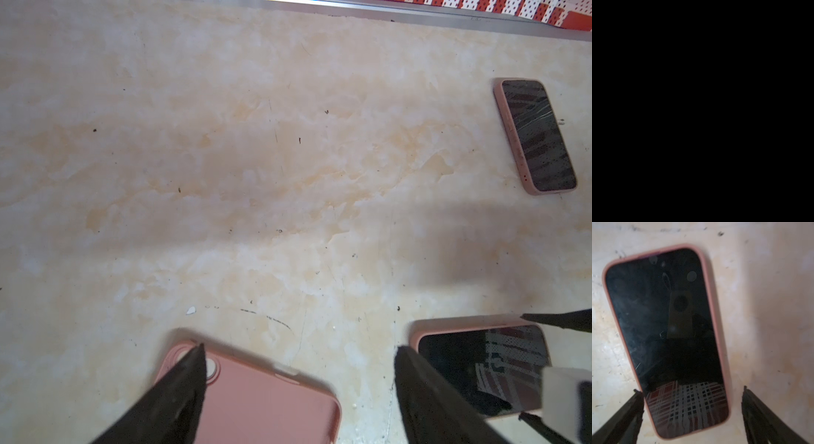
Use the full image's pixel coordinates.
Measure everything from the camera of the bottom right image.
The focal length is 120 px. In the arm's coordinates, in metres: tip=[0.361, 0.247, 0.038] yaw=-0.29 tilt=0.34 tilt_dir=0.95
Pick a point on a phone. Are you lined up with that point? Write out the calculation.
Phone: pixel (666, 318)
Going straight down, the gripper lands at: (688, 385)
Gap right in the picture ~ -0.018 m
Gap up in the picture ~ 0.058 m
Picture right, in the arm's axes = (cos(yaw), sin(yaw)) = (cos(-0.29), sin(-0.29)) = (0.958, -0.286)
Picture up, in the arm's axes = (-sin(yaw), cos(yaw)) = (0.286, 0.958)
Move = gap right * picture right + gap up * picture up = -0.018 * (0.958, -0.286) + 0.058 * (0.286, 0.958) = (-0.001, 0.061) m
New position = tip + move = (0.361, 0.247) + (-0.001, 0.061) = (0.360, 0.308) m
Length of the move = sqrt((-0.001)**2 + 0.061**2) = 0.061 m
Lined up (within 0.02 m)? 0.061 >= 0.02, so no
